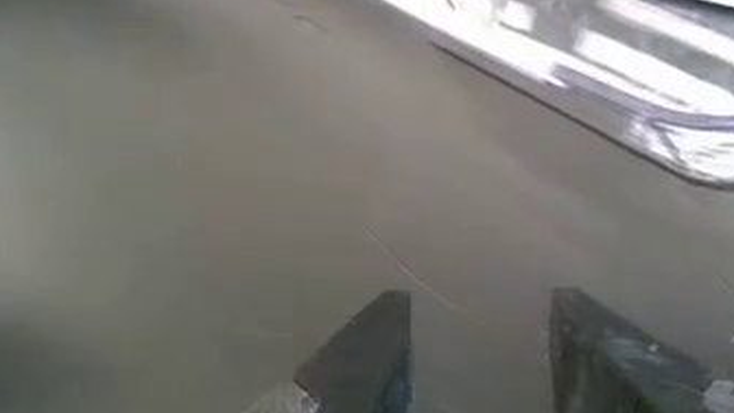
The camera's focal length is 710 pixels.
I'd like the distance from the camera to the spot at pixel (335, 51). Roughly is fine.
approx. 275mm
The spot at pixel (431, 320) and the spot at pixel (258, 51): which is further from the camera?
the spot at pixel (258, 51)
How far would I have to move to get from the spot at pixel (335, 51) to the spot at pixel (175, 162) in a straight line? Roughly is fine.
approx. 85mm
